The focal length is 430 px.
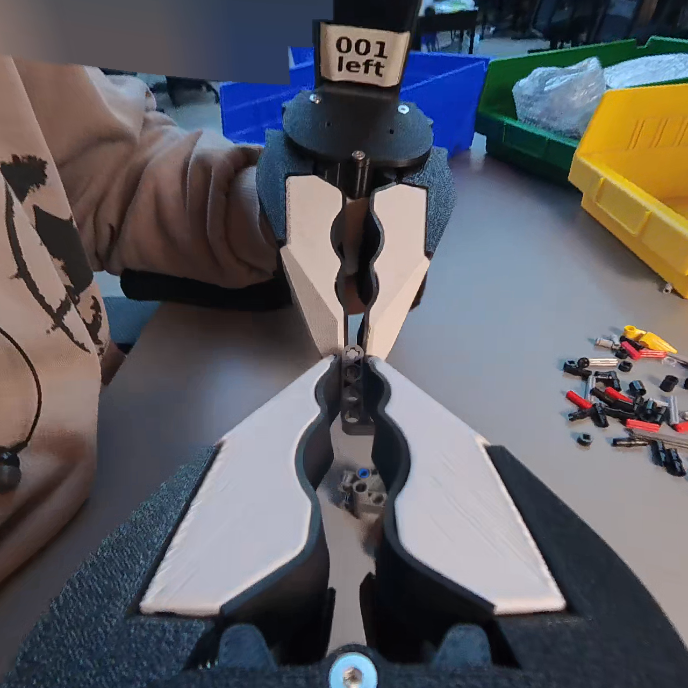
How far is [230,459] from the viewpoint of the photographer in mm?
89

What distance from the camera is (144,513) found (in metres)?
0.076

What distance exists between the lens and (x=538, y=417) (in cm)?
25.2

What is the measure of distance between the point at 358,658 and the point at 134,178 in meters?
0.366

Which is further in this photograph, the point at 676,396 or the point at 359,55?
the point at 676,396

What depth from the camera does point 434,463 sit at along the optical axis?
0.284 ft

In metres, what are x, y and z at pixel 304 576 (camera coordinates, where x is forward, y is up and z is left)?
(0.065, -0.038, 0.006)

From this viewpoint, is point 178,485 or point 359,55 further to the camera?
point 359,55

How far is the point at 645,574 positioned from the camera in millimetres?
174

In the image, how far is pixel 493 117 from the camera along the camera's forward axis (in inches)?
22.92

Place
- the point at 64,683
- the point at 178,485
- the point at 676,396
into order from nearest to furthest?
1. the point at 64,683
2. the point at 178,485
3. the point at 676,396

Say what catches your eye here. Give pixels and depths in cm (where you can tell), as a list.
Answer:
- dark perforated beam (353,397)
- table (646,408): 24.4 cm
- small grey connector (359,489): 20.0 cm

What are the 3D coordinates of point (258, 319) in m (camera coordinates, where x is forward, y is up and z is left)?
(0.355, 0.016, 0.067)

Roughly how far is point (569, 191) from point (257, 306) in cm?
39.3

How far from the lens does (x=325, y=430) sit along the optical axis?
0.101 metres

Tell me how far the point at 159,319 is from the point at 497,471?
0.333 metres

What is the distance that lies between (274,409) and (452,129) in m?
0.585

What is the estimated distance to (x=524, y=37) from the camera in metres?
5.288
